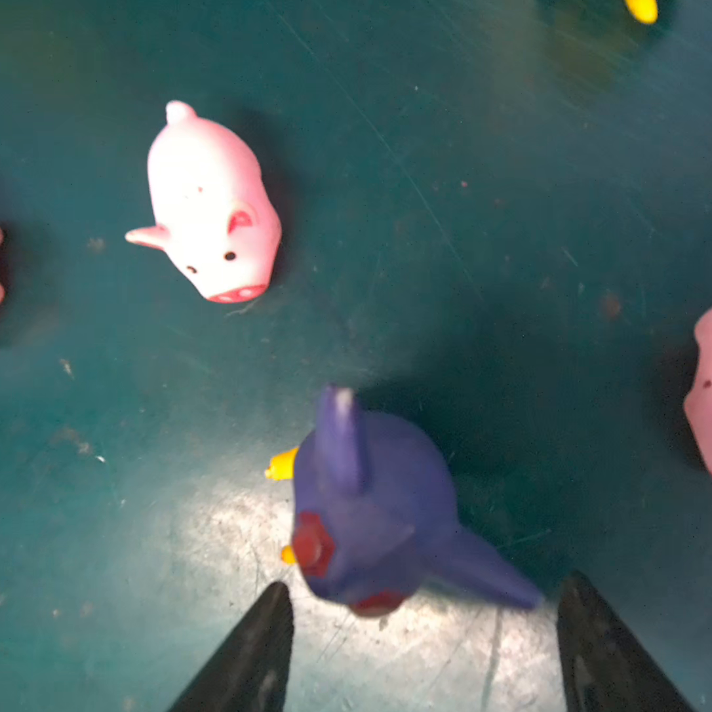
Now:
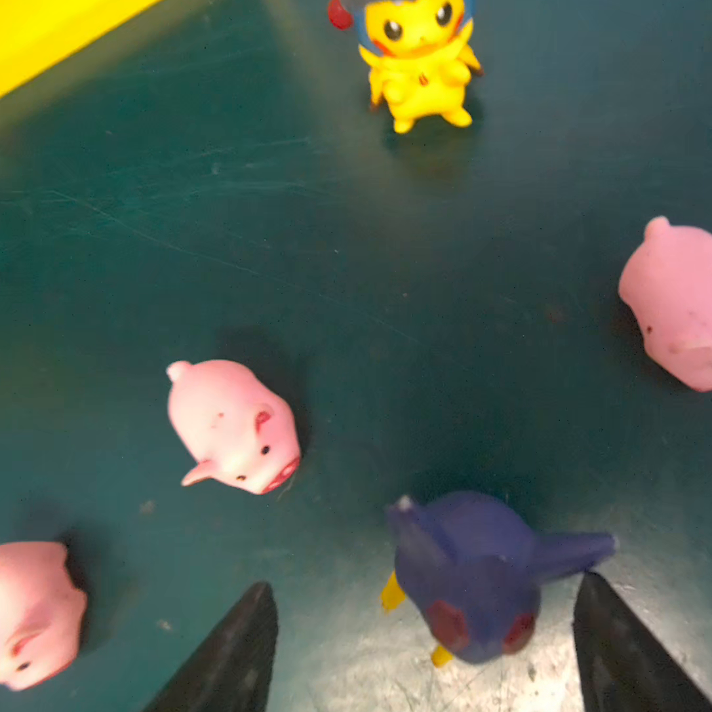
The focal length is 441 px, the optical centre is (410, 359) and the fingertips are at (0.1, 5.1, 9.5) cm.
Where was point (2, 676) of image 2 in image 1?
out of view
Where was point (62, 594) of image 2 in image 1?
out of view
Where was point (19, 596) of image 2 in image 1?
out of view
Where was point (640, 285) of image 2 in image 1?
out of view
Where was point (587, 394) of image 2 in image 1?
[595, 408]
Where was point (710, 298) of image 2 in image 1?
out of view
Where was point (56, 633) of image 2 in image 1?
out of view
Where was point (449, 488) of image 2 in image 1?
[400, 412]
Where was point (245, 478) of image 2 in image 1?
[196, 273]
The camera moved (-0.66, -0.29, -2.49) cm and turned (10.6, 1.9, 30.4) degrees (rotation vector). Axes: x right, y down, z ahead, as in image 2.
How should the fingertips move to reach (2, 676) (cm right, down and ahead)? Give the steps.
In image 1: out of view, so can't triangulate
Estimated depth ~ 14.4 cm
Right of the camera ~ -13.3 cm
Down from the camera ~ 9.7 cm
Offset = (right, down, depth) - fingertips = (-13.3, 9.7, 14.4) - (0.1, 5.1, 9.5) = (-13.4, 4.6, 4.9) cm
Between the fingers? no
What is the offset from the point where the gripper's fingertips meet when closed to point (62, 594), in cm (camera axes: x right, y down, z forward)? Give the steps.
In image 1: out of view, so can't triangulate
Estimated depth ~ 15.5 cm
Right of the camera ~ -12.3 cm
Down from the camera ~ 7.8 cm
Offset = (right, down, depth) - fingertips = (-12.3, 7.8, 15.5) - (0.1, 5.1, 9.5) = (-12.4, 2.7, 6.0) cm
Between the fingers? no
